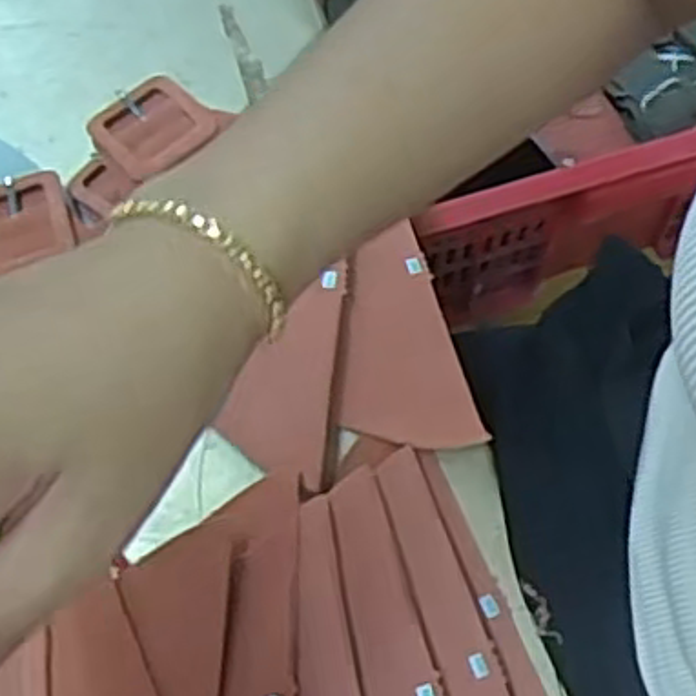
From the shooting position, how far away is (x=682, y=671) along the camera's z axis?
1.111ft

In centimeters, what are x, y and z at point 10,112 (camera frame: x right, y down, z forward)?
(-15.9, -11.2, 50.6)

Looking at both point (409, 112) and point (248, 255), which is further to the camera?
point (409, 112)

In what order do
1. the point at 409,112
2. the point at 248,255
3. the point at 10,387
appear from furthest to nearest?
1. the point at 409,112
2. the point at 248,255
3. the point at 10,387

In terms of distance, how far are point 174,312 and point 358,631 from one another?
19.2cm

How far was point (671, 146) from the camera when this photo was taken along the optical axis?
27.48 inches

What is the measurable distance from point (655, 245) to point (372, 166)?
63.7 cm

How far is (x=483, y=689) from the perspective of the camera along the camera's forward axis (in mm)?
390

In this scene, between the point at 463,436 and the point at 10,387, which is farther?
the point at 463,436

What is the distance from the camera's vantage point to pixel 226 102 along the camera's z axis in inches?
19.71

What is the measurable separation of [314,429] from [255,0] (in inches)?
9.18

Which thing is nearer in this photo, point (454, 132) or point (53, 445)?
point (53, 445)

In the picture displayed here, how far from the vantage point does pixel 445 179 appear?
31.0 centimetres

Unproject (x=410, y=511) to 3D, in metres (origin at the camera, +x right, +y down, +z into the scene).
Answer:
(0.025, 0.065, 0.423)

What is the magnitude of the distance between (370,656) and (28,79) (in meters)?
0.317

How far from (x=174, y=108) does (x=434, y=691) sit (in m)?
0.272

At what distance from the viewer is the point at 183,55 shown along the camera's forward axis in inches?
20.18

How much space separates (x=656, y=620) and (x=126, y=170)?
0.287 meters

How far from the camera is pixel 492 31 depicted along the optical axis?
0.305 m

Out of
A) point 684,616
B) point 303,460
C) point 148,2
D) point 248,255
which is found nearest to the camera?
point 248,255

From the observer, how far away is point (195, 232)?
24.8 cm

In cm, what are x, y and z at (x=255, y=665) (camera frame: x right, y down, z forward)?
(-3.2, 11.2, 38.0)

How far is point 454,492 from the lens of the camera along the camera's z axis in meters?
0.438
